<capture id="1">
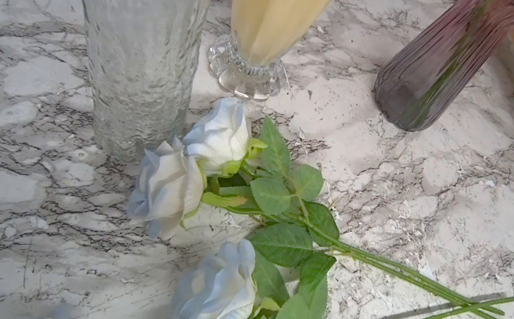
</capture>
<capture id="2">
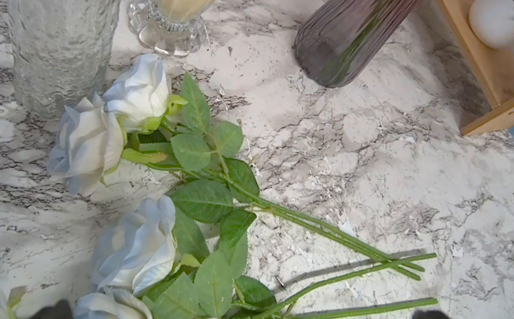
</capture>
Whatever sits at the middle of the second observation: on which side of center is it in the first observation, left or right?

Right

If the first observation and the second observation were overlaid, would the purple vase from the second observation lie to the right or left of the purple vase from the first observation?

Left

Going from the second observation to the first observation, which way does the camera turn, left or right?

Left

